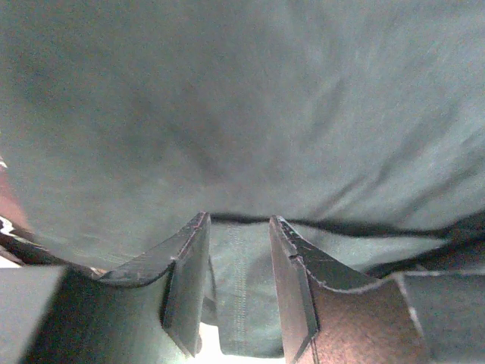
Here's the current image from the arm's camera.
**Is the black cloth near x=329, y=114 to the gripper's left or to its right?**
right

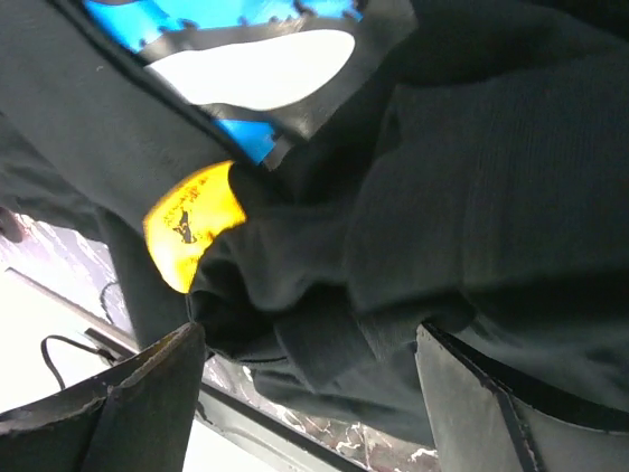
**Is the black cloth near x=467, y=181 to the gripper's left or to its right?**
right

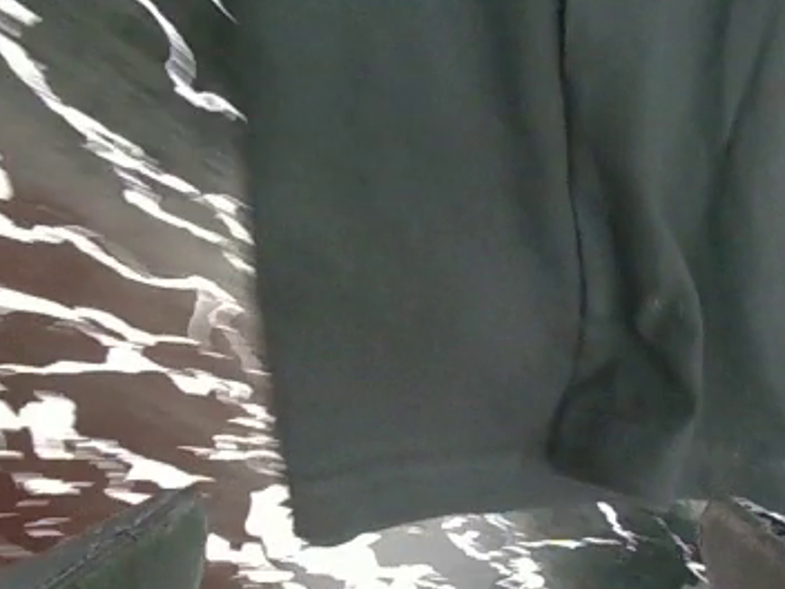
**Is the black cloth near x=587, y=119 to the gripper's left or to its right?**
right

